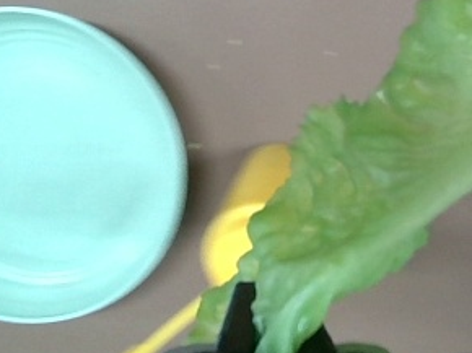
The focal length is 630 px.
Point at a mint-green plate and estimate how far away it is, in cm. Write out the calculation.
Position in the image: (21, 161)
Edges: (21, 8), (21, 321)
Apparent span = 321 - 8 = 313 px
True span ≈ 19.8 cm
Distance = focal length × true span / apparent span = 630 × 19.8 / 313 = 39.9 cm
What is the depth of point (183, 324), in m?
0.423
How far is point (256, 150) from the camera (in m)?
0.405
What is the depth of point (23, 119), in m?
0.399
